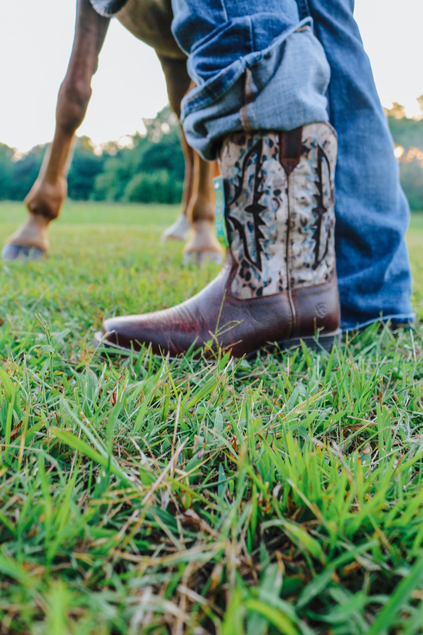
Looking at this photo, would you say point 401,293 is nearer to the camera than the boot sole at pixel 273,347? No.
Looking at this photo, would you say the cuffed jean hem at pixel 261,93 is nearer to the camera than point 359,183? Yes.
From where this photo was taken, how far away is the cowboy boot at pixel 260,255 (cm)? 58.7
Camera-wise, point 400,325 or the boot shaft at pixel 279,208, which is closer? boot shaft at pixel 279,208
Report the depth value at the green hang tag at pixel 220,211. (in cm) 60.9
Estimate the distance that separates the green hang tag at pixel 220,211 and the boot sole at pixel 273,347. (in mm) 180
